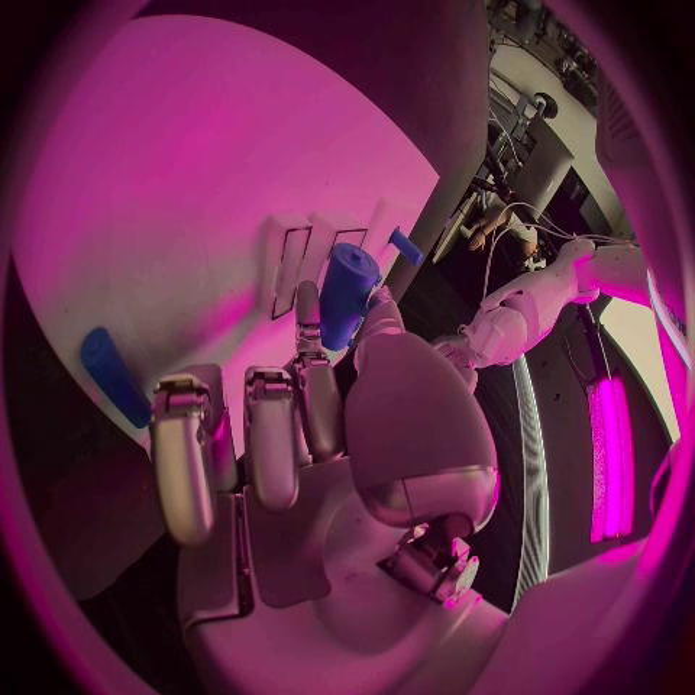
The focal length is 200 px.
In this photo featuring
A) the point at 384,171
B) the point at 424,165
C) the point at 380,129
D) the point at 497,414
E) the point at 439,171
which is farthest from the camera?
the point at 497,414

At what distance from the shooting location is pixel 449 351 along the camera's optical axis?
32.6 cm

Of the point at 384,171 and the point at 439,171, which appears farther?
the point at 439,171

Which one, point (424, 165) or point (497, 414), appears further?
point (497, 414)

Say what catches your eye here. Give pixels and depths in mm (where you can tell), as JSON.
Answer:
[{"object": "block", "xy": [345, 291]}, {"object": "slot outlines", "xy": [294, 265], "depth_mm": 112}]

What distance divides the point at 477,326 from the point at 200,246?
391 mm

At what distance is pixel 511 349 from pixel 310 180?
0.369m

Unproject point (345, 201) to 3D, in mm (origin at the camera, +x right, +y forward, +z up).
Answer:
(2, 127, 85)

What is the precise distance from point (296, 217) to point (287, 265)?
0.074 ft

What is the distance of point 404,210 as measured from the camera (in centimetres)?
21.0

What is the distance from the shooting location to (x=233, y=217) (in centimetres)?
7.4

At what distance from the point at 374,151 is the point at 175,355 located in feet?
0.548

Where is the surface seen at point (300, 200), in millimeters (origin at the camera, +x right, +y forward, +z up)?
(-24, 98, 67)

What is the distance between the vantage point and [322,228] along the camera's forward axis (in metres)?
0.109

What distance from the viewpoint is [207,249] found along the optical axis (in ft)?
0.236

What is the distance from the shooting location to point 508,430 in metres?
1.436

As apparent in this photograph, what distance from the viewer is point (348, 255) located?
0.114 m

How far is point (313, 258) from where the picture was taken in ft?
0.388
